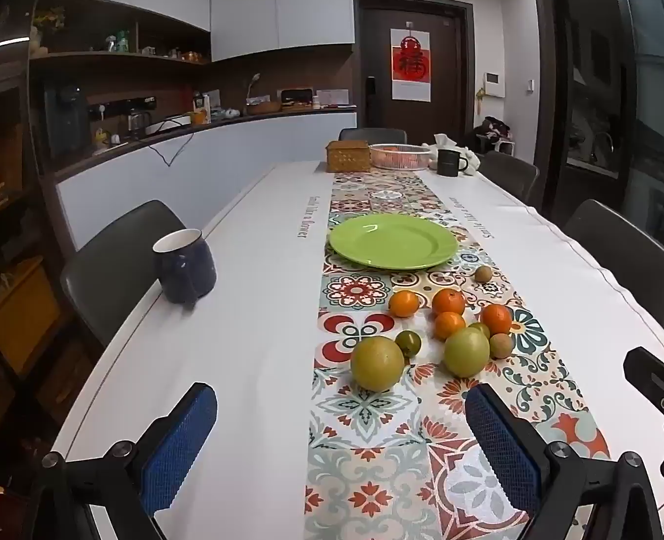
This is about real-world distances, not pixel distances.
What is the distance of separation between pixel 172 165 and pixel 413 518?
1.529 metres

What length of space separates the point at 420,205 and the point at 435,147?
59.5 cm

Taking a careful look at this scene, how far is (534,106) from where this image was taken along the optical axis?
1.557 meters

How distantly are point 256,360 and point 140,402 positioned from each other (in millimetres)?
144

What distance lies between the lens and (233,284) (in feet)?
1.463

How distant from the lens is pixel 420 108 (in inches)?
88.97

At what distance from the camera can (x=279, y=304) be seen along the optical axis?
0.395 metres

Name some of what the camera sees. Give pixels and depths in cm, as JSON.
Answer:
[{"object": "white basket", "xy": [401, 155], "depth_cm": 106.5}, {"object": "dark blue mug", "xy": [185, 272], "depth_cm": 36.4}, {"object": "empty green plate", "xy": [394, 241], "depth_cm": 53.3}, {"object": "patterned runner", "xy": [369, 458], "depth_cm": 20.7}, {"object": "black mug", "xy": [450, 161], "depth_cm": 100.4}, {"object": "woven box", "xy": [348, 156], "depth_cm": 104.7}]

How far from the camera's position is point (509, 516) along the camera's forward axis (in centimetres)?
14.1

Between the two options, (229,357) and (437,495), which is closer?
(437,495)

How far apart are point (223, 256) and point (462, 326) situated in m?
0.420

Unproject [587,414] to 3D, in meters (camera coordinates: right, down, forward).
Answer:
(0.263, 0.141, 0.199)

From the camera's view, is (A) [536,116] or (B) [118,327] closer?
(B) [118,327]

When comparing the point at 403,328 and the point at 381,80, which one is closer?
the point at 403,328

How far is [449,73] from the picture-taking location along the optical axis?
2.069 metres

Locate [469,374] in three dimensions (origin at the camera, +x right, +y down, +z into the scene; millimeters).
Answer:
(132, 98, 257)

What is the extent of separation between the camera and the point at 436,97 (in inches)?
86.33

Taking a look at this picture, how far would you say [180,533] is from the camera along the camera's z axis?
0.142 m
